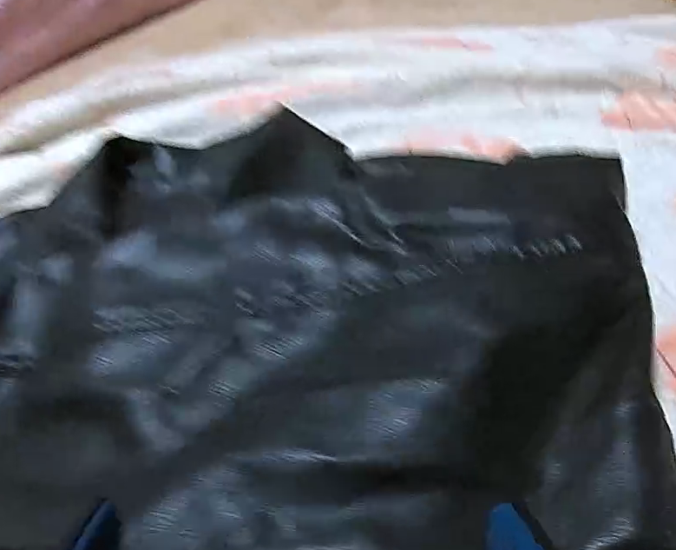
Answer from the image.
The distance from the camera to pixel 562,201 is 0.204 meters.
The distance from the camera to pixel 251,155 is 0.275 meters.
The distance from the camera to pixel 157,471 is 0.152 meters.
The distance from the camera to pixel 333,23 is 0.618 meters.
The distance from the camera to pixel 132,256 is 0.219 meters.
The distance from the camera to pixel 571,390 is 0.147 meters.
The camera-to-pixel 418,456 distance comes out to 0.128 meters.
